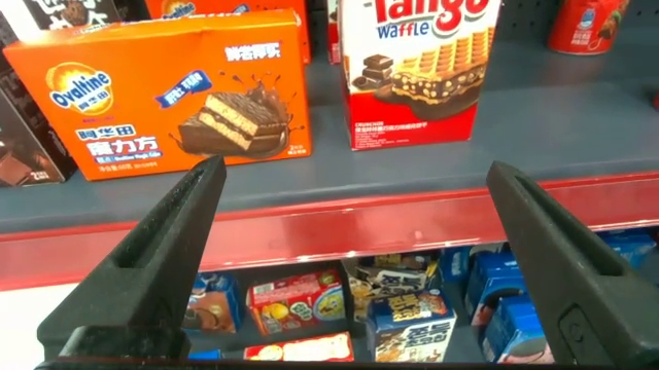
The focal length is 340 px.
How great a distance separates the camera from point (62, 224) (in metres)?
0.232

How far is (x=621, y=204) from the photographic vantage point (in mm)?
239

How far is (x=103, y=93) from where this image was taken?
8.59 inches

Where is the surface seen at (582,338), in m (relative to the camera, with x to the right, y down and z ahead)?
(0.059, 0.034, 0.080)

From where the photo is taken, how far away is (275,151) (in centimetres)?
25.9

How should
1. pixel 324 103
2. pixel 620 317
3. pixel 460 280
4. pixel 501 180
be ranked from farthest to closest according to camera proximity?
1. pixel 460 280
2. pixel 324 103
3. pixel 501 180
4. pixel 620 317

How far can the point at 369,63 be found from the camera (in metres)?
0.225

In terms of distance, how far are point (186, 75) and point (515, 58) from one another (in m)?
0.376

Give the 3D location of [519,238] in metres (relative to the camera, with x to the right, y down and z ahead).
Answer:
(0.059, 0.015, 0.106)

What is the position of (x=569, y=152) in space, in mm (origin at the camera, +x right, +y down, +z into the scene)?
(182, -30, 257)

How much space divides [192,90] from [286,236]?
113mm

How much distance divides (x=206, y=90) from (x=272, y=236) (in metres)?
0.105

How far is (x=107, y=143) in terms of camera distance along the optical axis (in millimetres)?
241

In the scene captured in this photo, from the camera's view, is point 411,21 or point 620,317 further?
point 411,21

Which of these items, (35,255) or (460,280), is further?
(460,280)

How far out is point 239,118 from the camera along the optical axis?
23.8cm

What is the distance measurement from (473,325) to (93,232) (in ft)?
1.732

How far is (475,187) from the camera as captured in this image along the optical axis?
0.241m

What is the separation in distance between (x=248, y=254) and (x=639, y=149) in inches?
11.70

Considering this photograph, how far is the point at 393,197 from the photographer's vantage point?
0.225 m

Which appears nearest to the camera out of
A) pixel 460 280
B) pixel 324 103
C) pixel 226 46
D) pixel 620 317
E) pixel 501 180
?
pixel 620 317

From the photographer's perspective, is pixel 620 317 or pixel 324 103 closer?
pixel 620 317

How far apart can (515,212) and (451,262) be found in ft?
1.625
